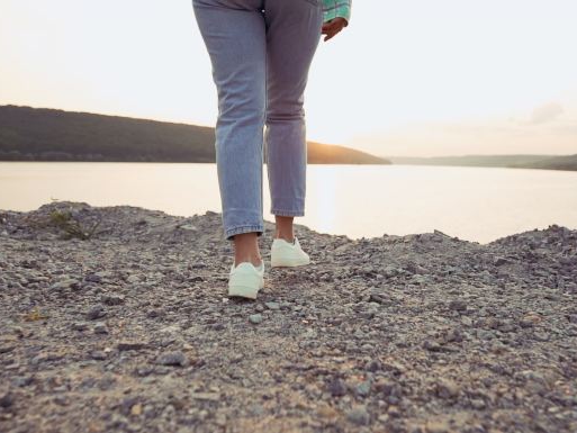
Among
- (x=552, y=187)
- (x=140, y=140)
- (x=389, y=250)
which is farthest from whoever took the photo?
(x=140, y=140)

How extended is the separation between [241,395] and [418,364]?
22.0 inches

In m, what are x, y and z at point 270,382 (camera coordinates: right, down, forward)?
(-0.05, 0.47, 1.33)

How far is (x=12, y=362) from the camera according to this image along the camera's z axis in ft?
4.72

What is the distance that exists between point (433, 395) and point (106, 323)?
4.02 ft

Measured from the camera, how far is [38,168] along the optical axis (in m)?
22.2

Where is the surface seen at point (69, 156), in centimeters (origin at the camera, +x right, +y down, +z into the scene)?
(-1695, -461, 3655)

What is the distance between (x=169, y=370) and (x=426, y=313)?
1.07 m

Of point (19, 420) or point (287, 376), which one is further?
point (287, 376)

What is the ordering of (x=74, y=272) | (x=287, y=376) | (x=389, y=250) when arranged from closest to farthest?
(x=287, y=376) < (x=74, y=272) < (x=389, y=250)

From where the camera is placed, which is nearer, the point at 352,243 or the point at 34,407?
the point at 34,407

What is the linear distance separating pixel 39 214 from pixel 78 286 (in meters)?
2.71

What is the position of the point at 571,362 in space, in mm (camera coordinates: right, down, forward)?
(887, 457, 1480)

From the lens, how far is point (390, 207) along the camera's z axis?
8236mm

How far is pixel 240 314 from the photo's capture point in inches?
74.7

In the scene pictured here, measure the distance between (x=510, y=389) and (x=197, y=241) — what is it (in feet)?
9.63

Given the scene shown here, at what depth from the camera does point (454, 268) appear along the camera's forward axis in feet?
9.04

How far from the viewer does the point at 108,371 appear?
1.39 meters

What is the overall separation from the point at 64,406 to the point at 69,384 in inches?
5.1

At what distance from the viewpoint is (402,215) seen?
701 centimetres

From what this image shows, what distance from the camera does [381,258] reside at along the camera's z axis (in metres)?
3.02

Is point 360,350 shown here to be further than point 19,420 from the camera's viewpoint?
Yes

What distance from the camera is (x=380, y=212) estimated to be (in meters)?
7.45
